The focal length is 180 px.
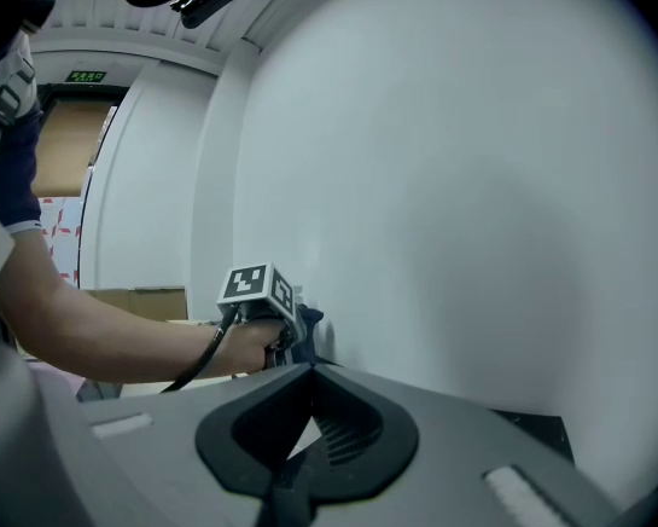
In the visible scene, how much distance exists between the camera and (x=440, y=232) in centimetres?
26.6

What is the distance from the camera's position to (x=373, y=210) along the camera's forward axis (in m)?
0.35

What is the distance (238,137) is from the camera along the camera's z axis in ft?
2.76

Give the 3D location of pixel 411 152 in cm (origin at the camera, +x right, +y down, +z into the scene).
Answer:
(15.1, -20.1, 29.6)

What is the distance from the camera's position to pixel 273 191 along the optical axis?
22.94 inches

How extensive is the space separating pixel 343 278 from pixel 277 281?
7.15 inches

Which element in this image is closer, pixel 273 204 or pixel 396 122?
pixel 396 122

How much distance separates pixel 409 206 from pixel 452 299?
166 mm

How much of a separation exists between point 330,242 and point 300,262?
0.11 m

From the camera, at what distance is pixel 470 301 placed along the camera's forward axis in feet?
0.76

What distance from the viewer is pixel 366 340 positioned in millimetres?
342

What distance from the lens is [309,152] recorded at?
18.71 inches

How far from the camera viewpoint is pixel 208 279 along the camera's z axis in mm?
704

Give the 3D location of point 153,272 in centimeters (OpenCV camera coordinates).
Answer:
(-95.7, 3.4, 74.7)

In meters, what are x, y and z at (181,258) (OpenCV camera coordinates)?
(-0.844, -0.044, 0.862)

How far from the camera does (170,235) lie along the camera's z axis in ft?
2.73

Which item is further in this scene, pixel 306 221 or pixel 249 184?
pixel 249 184

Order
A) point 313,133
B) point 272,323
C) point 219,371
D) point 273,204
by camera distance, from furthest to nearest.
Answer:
point 273,204 > point 313,133 > point 272,323 > point 219,371

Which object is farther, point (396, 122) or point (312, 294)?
point (312, 294)

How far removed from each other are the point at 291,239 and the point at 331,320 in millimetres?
251

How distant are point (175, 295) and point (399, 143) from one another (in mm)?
1132

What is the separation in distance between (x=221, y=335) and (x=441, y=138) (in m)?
0.43

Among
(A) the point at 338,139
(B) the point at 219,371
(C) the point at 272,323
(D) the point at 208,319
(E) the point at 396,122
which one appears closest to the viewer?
(B) the point at 219,371
